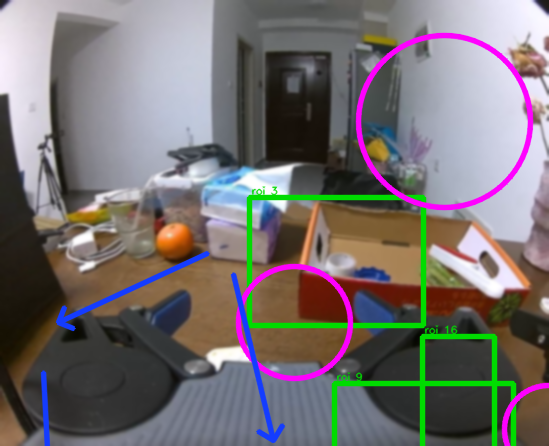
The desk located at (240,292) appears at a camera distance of 0.3m.
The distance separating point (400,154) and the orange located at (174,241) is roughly 2.2m.
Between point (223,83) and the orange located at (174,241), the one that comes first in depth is the orange located at (174,241).
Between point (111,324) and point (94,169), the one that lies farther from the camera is point (94,169).
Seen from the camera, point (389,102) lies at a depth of 2.4m.
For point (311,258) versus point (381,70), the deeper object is point (381,70).
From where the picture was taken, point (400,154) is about 2.0m away.
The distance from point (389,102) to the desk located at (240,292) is 2.9m.
